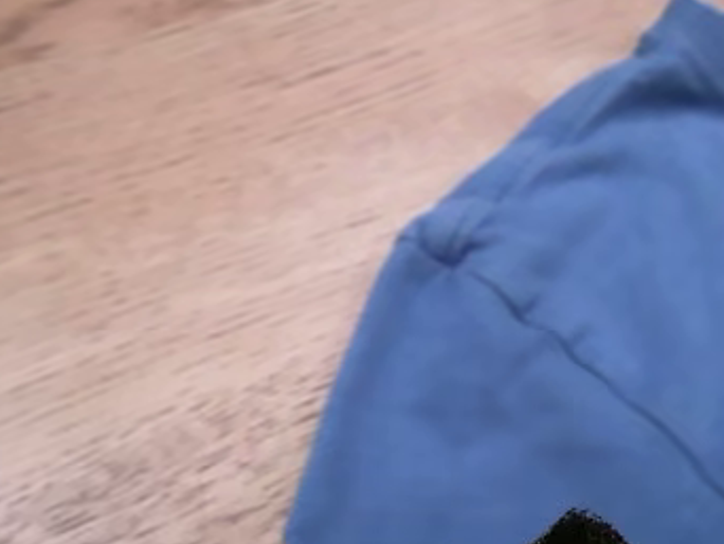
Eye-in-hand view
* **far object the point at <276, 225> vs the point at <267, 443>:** the point at <276, 225>
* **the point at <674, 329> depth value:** 18.4 cm
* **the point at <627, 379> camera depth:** 17.6 cm
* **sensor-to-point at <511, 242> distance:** 19.8 cm
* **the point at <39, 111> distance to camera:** 24.3 cm
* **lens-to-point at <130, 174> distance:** 22.7 cm
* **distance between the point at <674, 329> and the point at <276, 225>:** 11.3 cm
